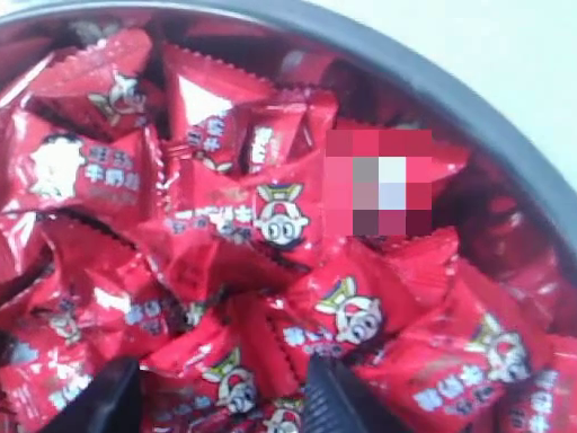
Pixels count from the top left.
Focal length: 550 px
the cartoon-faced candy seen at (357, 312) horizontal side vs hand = Right
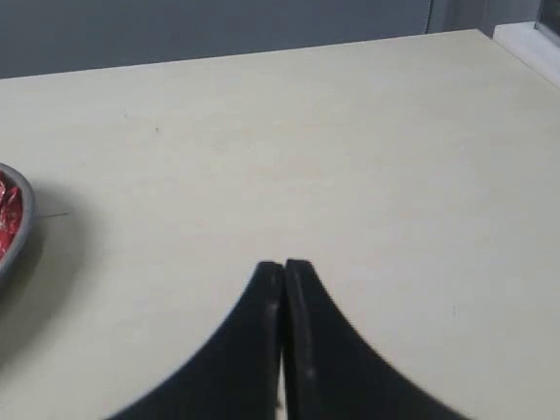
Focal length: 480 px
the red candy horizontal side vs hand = Left
